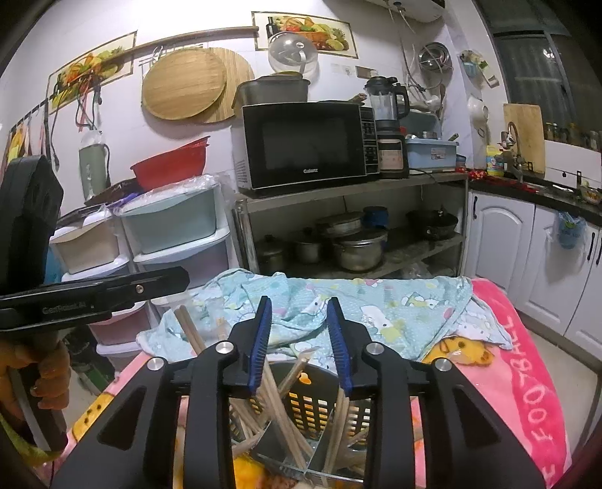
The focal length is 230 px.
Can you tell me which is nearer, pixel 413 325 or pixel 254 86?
pixel 413 325

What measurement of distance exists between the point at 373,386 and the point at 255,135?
0.657m

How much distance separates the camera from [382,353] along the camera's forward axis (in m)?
0.072

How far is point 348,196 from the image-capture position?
45.70 inches

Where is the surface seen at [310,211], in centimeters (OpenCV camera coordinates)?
(5.8, -17.0, 110.0)

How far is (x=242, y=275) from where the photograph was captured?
63.4cm

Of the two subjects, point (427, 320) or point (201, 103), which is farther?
point (201, 103)

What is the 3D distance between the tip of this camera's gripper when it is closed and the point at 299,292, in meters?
0.320

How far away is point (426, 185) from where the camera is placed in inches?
49.83

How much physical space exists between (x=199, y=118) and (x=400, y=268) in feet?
3.489

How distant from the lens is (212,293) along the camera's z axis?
1.842 feet

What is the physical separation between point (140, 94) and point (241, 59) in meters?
0.474

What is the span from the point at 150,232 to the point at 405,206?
1.333 metres

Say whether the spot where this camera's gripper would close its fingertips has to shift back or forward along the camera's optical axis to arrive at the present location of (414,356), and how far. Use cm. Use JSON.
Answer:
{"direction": "forward", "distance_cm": 17.2}

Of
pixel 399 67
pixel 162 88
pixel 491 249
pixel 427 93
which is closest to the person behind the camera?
pixel 162 88

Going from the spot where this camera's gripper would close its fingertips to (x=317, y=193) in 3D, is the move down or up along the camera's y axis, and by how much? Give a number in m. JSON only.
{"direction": "up", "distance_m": 0.200}

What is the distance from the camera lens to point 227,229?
27.77 inches

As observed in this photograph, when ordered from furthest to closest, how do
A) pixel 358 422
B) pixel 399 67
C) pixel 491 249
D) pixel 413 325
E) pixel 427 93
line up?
pixel 427 93, pixel 399 67, pixel 491 249, pixel 413 325, pixel 358 422

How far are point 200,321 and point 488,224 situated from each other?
52.85 inches

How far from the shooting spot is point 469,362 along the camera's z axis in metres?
0.263

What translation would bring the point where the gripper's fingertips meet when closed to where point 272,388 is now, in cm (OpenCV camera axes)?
(-2.3, 8.0, 3.6)

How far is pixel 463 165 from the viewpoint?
1032mm

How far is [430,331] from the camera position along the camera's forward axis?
337mm

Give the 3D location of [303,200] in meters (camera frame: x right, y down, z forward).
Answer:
(0.015, -0.139, 0.674)

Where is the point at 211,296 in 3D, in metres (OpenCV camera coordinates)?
(-0.221, 0.125, 0.545)

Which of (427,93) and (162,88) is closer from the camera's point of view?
(162,88)

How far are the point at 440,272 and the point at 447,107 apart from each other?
3.654 feet
